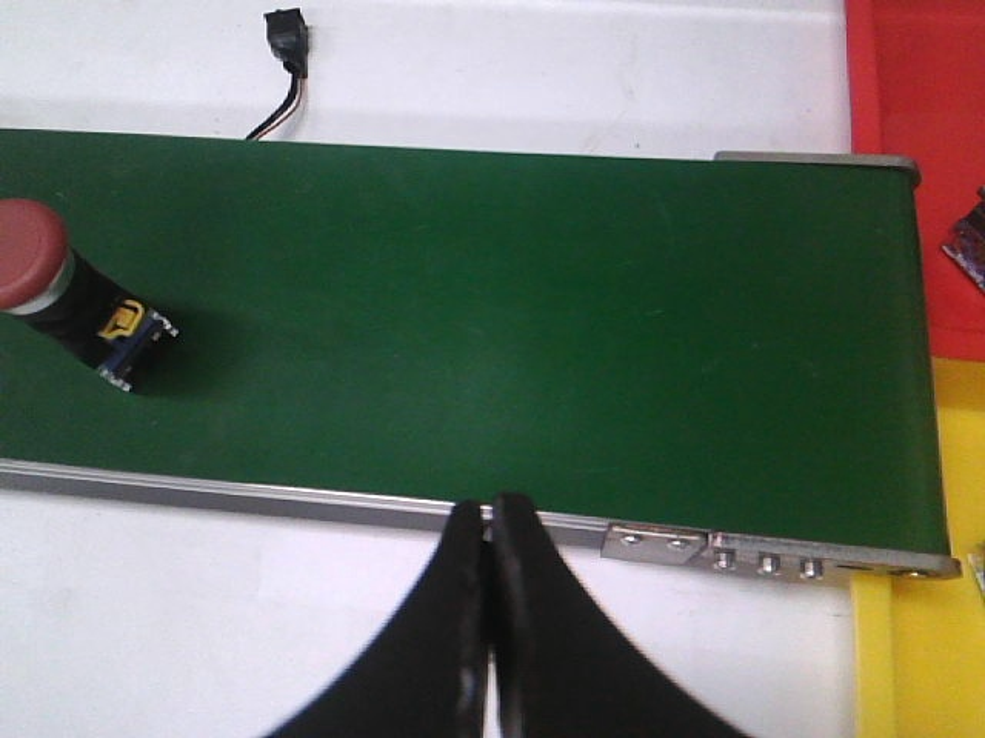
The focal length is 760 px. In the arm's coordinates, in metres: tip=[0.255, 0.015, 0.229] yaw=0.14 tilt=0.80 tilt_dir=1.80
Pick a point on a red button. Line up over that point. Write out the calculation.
Red button: at (33, 229)
Going straight down, the gripper lands at: (548, 639)
Offset right in the image ≈ -0.148 m
Offset up in the image ≈ 0.114 m
Image right, in the arm's axes = (cos(yaw), sin(yaw)) = (cos(0.14), sin(0.14)) = (0.990, 0.140)
Image up, in the arm's axes = (-sin(yaw), cos(yaw)) = (-0.140, 0.990)
Move = offset right · image right + offset up · image up = -0.148 · (0.990, 0.140) + 0.114 · (-0.140, 0.990) = (-0.162, 0.092) m
New position = tip + move = (0.255, 0.015) + (-0.162, 0.092) = (0.093, 0.107) m
Length of the move = √((-0.162)² + 0.092²) = 0.186 m
Lined up already (within 0.02 m)? 0.186 ≥ 0.02, so no
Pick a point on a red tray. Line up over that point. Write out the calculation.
Red tray: at (914, 49)
Going straight down, the gripper lands at: (548, 639)
Offset right in the image ≈ 0.205 m
Offset up in the image ≈ 0.294 m
Image right, in the arm's axes = (cos(yaw), sin(yaw)) = (cos(0.14), sin(0.14)) = (0.990, 0.140)
Image up, in the arm's axes = (-sin(yaw), cos(yaw)) = (-0.140, 0.990)
Move = offset right · image right + offset up · image up = 0.205 · (0.990, 0.140) + 0.294 · (-0.140, 0.990) = (0.162, 0.320) m
New position = tip + move = (0.255, 0.015) + (0.162, 0.320) = (0.417, 0.335) m
Length of the move = √(0.162² + 0.320²) = 0.359 m
Lined up already (within 0.02 m)? 0.359 ≥ 0.02, so no
